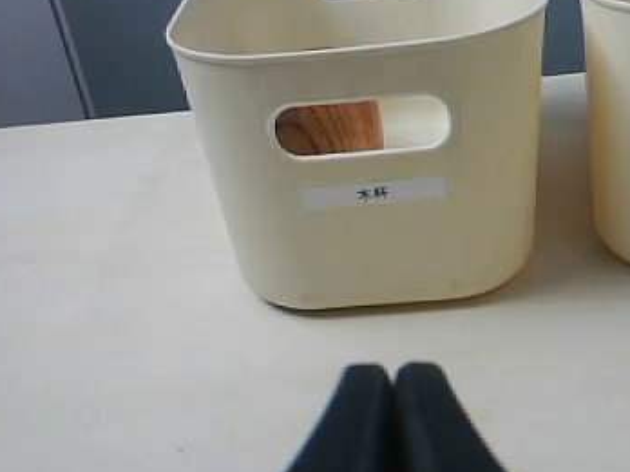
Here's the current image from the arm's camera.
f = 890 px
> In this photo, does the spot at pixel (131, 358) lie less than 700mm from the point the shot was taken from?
yep
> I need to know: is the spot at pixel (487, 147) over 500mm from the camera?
nope
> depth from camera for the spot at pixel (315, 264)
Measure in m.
0.457m
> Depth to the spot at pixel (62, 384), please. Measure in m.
0.464m
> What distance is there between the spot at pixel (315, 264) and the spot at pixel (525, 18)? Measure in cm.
16.1cm
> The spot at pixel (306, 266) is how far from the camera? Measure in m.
0.459m
